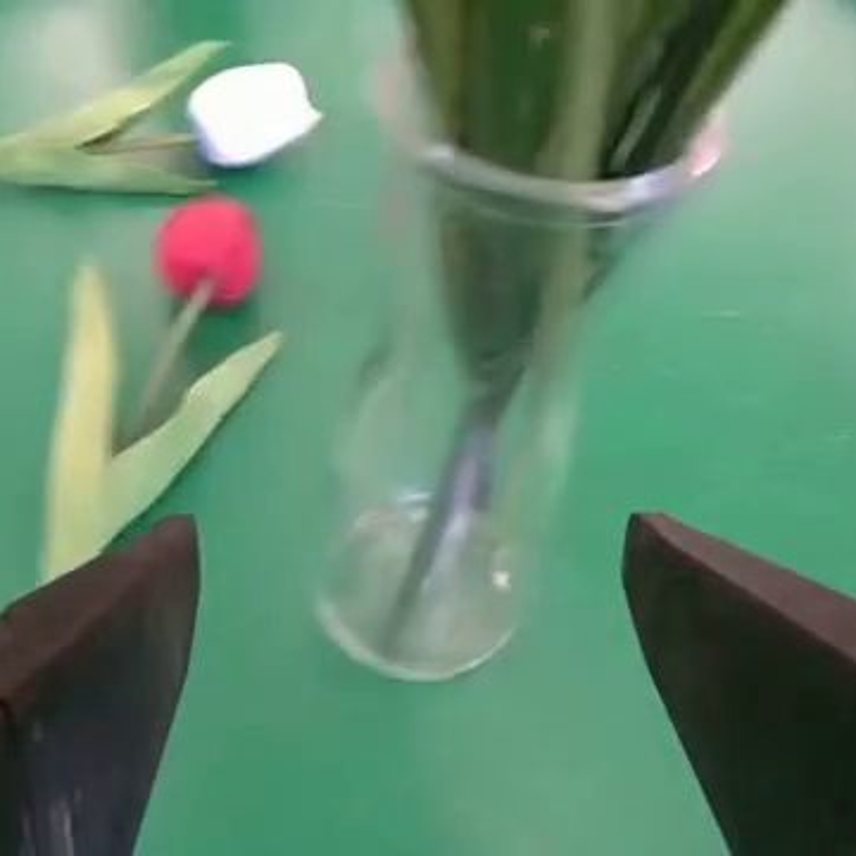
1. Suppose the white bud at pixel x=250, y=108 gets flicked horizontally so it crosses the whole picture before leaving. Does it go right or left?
right
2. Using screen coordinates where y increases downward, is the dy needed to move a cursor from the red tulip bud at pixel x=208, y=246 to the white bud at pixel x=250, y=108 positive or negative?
negative
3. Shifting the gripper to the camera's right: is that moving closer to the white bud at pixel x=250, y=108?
no
